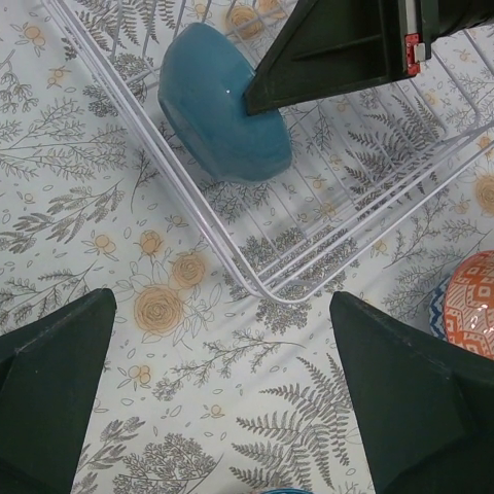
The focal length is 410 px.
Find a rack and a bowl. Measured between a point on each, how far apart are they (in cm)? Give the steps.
Rack: pixel (379, 149), depth ≈ 40.4 cm
Bowl: pixel (241, 148), depth ≈ 24.0 cm
Difference in the image plane ≈ 15.1 cm
Depth difference = 40.4 − 24.0 = 16.4 cm
Total distance = √(difference in the image plane² + depth difference²) = √(15.1² + 16.4²) = 22.3 cm
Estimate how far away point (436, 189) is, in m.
0.401
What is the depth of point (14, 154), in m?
0.325
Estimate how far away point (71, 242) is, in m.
0.323
